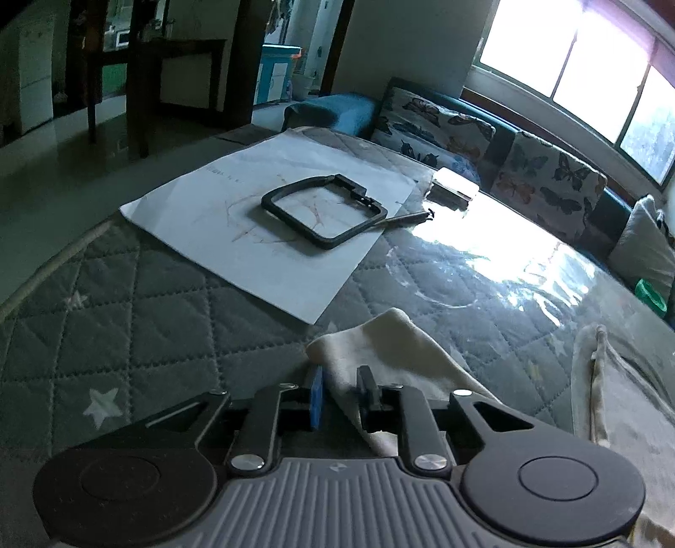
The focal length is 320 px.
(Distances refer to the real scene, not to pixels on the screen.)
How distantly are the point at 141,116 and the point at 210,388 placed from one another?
3.118m

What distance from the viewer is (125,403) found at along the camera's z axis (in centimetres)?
13.2

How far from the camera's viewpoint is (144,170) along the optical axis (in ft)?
5.122

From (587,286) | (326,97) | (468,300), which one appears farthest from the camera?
(326,97)

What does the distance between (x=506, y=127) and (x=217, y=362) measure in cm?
178.8

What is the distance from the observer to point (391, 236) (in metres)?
0.293

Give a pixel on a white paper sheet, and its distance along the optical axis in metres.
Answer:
(270, 236), 0.249 metres

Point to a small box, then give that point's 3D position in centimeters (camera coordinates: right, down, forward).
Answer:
(454, 188), at (15.5, -14.9, 39.2)

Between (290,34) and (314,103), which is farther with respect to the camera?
(290,34)

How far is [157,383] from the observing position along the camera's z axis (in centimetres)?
14.6

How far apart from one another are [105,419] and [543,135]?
2320 mm

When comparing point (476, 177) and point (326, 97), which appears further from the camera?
point (476, 177)

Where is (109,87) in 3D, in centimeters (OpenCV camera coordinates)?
(-250.9, -227.7, 211.2)

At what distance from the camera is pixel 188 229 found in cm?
23.3

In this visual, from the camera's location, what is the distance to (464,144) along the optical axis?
1398 millimetres

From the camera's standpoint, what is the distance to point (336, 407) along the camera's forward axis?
6.51 inches

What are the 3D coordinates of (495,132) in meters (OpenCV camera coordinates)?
(0.833, -0.887, 1.377)

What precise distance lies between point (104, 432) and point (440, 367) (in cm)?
20.1

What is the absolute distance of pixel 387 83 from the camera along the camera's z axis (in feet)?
4.924
